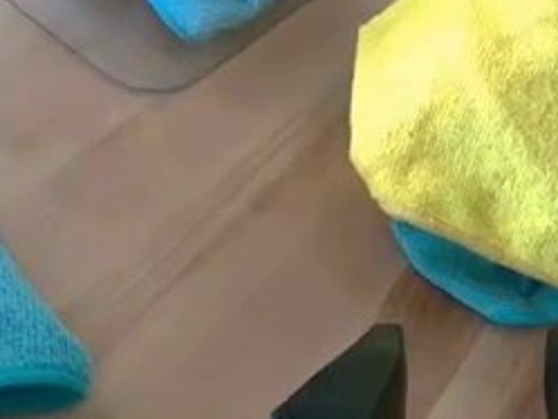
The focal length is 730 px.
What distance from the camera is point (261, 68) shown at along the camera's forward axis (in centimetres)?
36.5

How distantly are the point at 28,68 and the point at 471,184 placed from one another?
7.67 inches

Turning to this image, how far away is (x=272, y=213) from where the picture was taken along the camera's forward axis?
12.66 inches

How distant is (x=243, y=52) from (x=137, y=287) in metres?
0.14

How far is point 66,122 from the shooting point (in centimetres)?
32.5

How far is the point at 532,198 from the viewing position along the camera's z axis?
283 millimetres

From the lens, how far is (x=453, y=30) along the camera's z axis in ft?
0.99

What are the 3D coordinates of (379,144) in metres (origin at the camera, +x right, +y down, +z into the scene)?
(0.041, -0.026, 0.293)

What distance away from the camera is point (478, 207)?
28.7 cm

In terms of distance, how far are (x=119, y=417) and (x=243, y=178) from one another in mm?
115

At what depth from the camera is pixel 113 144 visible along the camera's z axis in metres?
0.32

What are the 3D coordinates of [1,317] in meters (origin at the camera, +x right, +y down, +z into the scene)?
(-0.087, 0.035, 0.251)

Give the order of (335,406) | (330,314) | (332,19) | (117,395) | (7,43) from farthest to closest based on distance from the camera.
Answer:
(332,19) → (7,43) → (330,314) → (117,395) → (335,406)

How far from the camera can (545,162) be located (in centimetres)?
28.2

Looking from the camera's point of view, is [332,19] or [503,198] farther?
[332,19]

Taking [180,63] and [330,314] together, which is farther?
[180,63]

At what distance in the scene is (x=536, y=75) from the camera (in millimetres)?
285

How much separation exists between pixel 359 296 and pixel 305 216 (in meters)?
0.04

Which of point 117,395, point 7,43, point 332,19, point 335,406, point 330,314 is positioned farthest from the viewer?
point 332,19

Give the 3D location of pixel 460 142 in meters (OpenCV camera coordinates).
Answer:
(0.074, -0.027, 0.288)

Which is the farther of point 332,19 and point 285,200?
point 332,19

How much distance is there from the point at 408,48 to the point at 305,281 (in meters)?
0.11

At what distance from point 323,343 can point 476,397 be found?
0.224 ft
